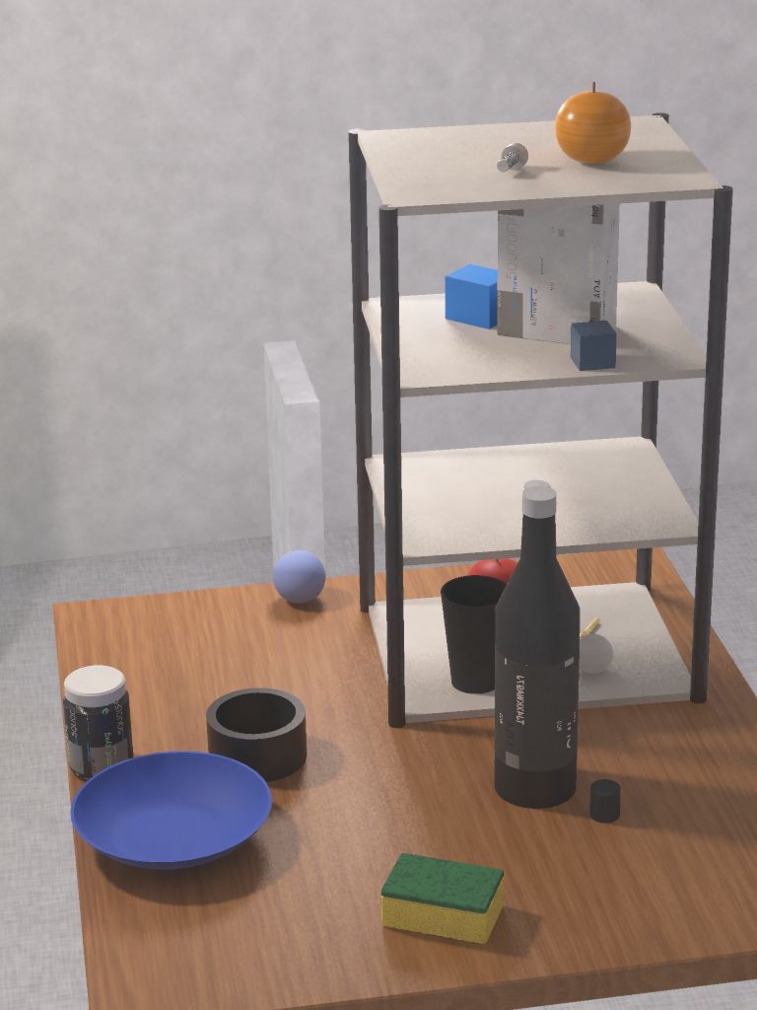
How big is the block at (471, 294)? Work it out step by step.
Actual size ≈ 6.1 cm
Opposite edges: (471, 264), (471, 324)
Size in the image = 324 - 264 = 60 px
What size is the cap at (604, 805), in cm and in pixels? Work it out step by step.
Actual size ≈ 3.9 cm
Opposite edges: (604, 823), (606, 779)
Size in the image = √((606 - 604)² + (823 - 779)²) = 44 px
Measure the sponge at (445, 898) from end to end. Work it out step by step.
Actual size ≈ 10.3 cm
Opposite edges: (383, 888), (501, 908)
Size in the image = √((501 - 383)² + (908 - 888)²) = 120 px
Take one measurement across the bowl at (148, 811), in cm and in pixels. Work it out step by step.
Actual size ≈ 17.8 cm
Opposite edges: (71, 816), (271, 804)
Size in the image = √((271 - 71)² + (816 - 804)²) = 200 px
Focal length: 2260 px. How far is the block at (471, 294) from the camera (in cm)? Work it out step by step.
Distance = focal length × actual size / size in the image = 2260 × 6.1 / 60 = 229.8 cm
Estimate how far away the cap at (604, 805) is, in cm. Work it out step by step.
Distance = focal length × actual size / size in the image = 2260 × 3.9 / 44 = 200.3 cm
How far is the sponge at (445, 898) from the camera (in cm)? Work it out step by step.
Distance = focal length × actual size / size in the image = 2260 × 10.3 / 120 = 194.0 cm
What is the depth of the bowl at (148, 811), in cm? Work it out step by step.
Distance = focal length × actual size / size in the image = 2260 × 17.8 / 200 = 201.1 cm
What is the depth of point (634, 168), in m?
2.07
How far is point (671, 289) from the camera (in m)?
4.64
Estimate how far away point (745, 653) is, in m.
4.20
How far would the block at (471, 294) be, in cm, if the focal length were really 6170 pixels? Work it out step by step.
Distance = focal length × actual size / size in the image = 6170 × 6.1 / 60 = 627.3 cm
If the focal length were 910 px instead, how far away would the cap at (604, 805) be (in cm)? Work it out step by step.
Distance = focal length × actual size / size in the image = 910 × 3.9 / 44 = 80.7 cm
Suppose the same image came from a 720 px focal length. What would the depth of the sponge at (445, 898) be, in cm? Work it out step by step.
Distance = focal length × actual size / size in the image = 720 × 10.3 / 120 = 61.8 cm
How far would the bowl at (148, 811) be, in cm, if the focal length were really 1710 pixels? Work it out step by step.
Distance = focal length × actual size / size in the image = 1710 × 17.8 / 200 = 152.2 cm
